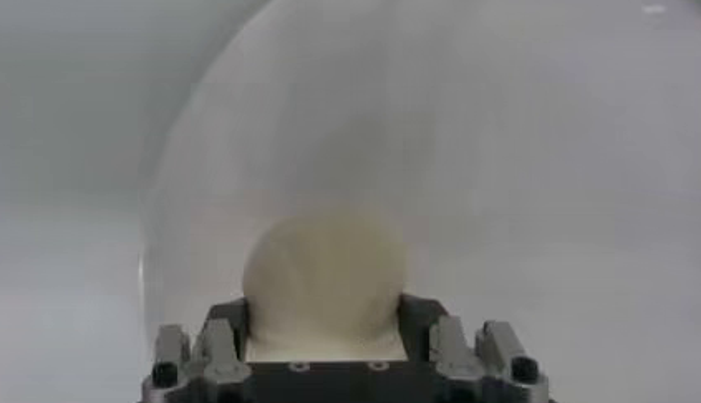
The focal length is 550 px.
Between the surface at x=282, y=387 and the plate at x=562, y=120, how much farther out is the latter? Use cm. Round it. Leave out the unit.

12

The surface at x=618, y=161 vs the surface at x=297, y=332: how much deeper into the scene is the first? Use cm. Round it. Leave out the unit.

6

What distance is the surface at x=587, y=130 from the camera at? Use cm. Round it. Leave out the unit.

28

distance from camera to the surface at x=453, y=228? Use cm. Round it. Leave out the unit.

27

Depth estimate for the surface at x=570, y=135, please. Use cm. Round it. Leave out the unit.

28

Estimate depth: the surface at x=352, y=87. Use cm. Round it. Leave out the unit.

25

